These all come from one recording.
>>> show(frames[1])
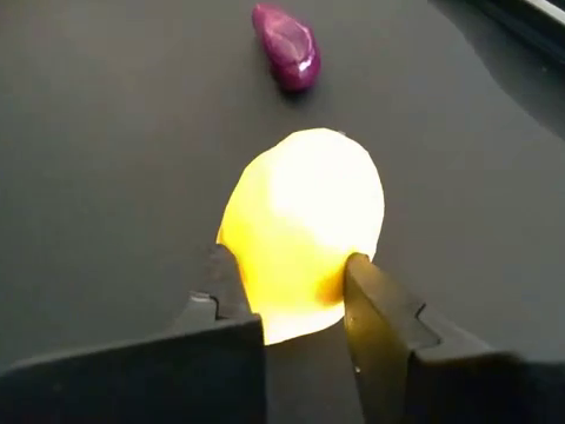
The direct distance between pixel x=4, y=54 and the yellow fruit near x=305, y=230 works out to 230 mm.
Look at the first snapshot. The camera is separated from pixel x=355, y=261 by 101 mm.
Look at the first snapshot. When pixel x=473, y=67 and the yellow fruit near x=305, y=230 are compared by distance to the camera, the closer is the yellow fruit near x=305, y=230.
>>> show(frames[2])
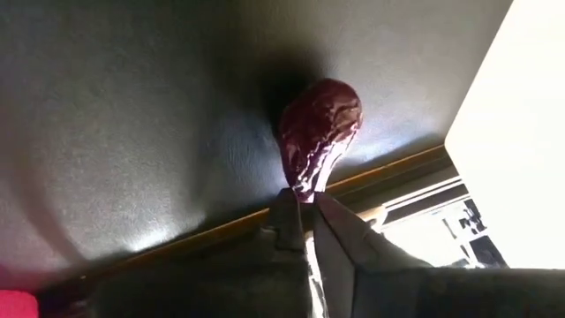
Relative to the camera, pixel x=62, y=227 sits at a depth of 102 mm.
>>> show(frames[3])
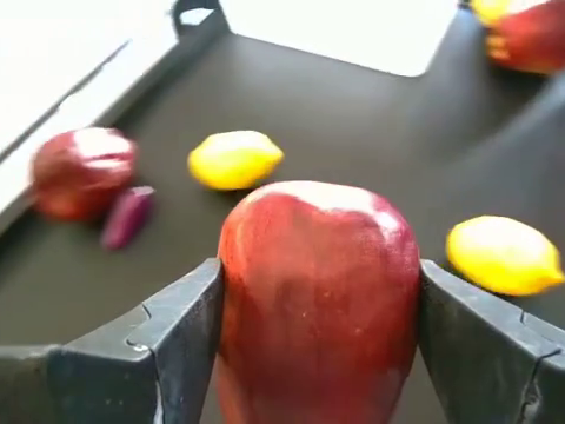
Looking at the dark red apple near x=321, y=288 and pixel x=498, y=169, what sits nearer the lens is the dark red apple near x=321, y=288.
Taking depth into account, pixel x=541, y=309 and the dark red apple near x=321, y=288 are 267 mm apart.
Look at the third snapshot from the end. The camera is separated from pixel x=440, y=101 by 174 mm.
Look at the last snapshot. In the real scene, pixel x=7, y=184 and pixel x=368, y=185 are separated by 342 mm, point to point.
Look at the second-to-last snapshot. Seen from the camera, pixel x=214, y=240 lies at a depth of 144 mm.
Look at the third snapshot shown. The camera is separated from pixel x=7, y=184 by 360 mm.
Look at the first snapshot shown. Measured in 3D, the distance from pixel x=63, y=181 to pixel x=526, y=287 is 197 mm.
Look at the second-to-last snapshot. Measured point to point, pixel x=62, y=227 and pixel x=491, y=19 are 164 mm apart.
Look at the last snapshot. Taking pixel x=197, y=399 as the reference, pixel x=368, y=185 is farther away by 258 mm.
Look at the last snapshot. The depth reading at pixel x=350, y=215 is 94 mm.
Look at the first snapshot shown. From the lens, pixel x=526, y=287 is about 135 mm away.
